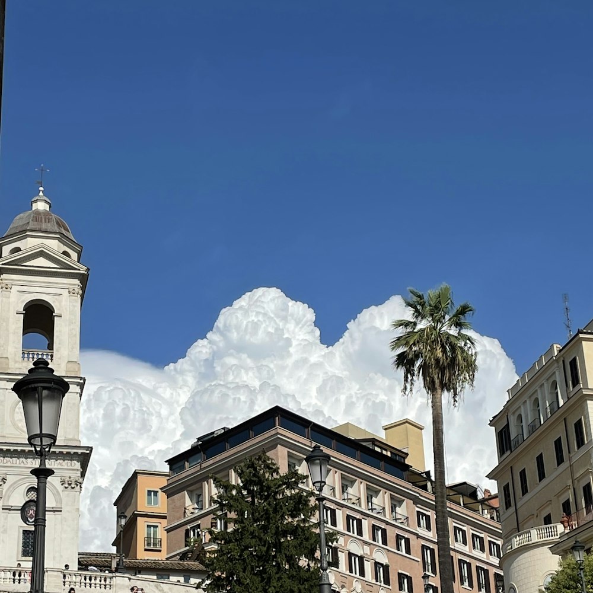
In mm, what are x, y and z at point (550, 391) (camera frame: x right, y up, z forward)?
(14636, -5482, 66938)

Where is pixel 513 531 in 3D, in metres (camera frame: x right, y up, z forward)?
(13.17, -14.29, 70.62)

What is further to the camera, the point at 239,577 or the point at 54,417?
the point at 239,577

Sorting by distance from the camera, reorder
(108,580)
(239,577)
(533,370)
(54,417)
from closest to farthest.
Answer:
(54,417)
(239,577)
(108,580)
(533,370)

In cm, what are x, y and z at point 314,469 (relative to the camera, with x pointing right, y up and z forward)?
(44, -422, 2830)

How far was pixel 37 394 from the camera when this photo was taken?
15.2 meters

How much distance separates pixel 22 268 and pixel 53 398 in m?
55.6

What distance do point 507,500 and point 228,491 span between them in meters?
29.2

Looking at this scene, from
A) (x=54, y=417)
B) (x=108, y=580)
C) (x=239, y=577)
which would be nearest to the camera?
(x=54, y=417)

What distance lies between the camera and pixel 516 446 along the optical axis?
70688mm

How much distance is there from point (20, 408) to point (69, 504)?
635 cm

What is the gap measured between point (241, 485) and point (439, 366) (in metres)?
10.8

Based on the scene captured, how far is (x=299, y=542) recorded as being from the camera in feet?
155

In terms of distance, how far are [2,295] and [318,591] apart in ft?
101

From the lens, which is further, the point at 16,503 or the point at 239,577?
the point at 16,503

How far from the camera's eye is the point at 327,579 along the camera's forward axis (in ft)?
95.2

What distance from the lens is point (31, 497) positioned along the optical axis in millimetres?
63844

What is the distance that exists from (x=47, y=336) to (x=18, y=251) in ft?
18.3

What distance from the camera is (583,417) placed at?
61875 mm

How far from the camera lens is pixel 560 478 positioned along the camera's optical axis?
63.8 metres

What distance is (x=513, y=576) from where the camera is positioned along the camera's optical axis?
60.4 metres

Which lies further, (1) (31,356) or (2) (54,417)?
(1) (31,356)

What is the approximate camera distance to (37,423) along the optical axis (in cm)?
1516
